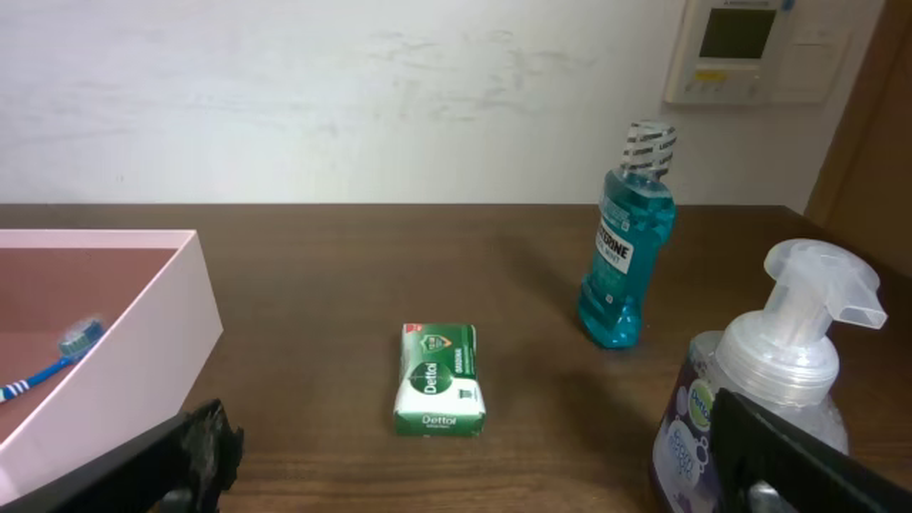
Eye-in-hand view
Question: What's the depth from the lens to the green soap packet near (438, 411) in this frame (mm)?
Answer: About 284 millimetres from the camera.

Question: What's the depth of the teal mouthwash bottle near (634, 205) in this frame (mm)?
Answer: About 330 millimetres from the camera.

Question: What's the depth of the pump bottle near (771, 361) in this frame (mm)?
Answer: About 192 millimetres from the camera.

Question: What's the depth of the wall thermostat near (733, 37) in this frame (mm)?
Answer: About 551 millimetres from the camera.

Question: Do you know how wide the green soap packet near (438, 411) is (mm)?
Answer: Maybe 49 millimetres.

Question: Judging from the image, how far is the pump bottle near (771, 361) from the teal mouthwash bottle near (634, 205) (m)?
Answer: I get 0.159 metres.

